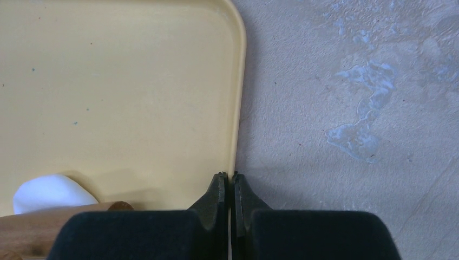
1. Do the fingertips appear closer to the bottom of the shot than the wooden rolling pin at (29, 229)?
No
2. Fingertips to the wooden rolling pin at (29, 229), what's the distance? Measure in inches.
~4.8 inches
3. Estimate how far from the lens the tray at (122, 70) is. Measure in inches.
~6.2 inches
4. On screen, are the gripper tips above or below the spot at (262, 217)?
Above
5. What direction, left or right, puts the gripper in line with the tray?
Left
